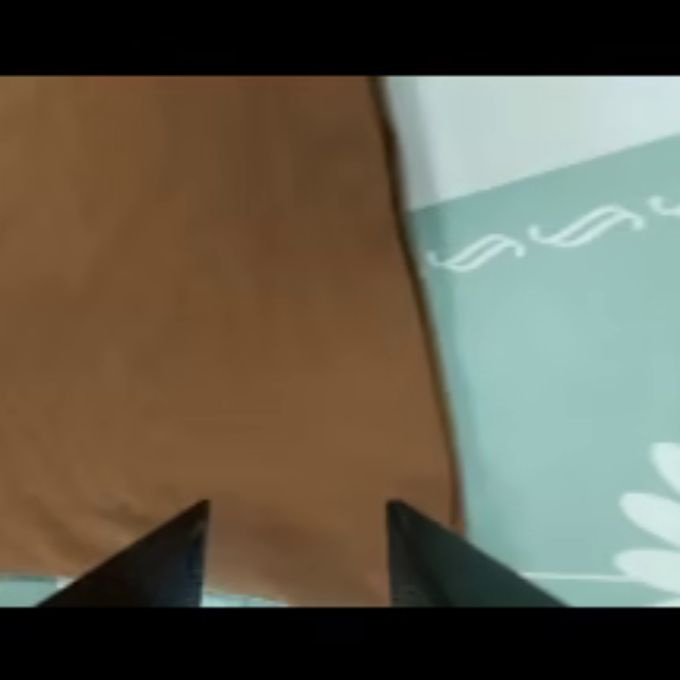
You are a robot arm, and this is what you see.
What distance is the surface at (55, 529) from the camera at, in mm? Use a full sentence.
Looking through the camera, the surface at (55, 529) is about 405 millimeters away.
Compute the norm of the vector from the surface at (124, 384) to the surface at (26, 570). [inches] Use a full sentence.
From the surface at (124, 384) to the surface at (26, 570) it is 6.8 inches.
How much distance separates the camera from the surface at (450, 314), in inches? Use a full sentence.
The depth of the surface at (450, 314) is 10.2 inches.
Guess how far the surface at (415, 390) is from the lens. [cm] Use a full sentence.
The z-distance from the camera to the surface at (415, 390) is 27.4 centimeters.
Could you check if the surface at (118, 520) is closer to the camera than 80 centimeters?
yes
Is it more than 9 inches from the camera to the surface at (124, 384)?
yes
